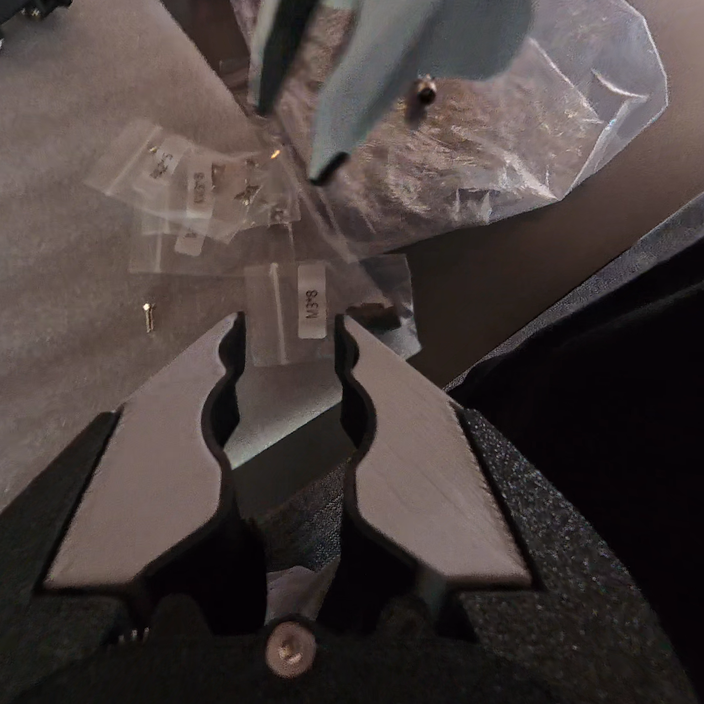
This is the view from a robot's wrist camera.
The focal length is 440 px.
From the lens, the white label at (312, 307) is about 6.8 inches away.
For the surface at (187, 425) versus the loose screw at (148, 316), closer to the camera is the surface at (187, 425).
Of the surface at (61, 457) and the surface at (613, 113), the lower depth value goes to the surface at (61, 457).
Out of the surface at (608, 169) and the surface at (52, 700), the one further from the camera is the surface at (608, 169).
In camera coordinates, the surface at (286, 441) has a depth of 6.0 inches.
The camera sees the surface at (173, 523) at a depth of 2.6 inches.
The distance of the loose screw at (148, 316) from the white label at (312, 307) is about 2.4 inches.
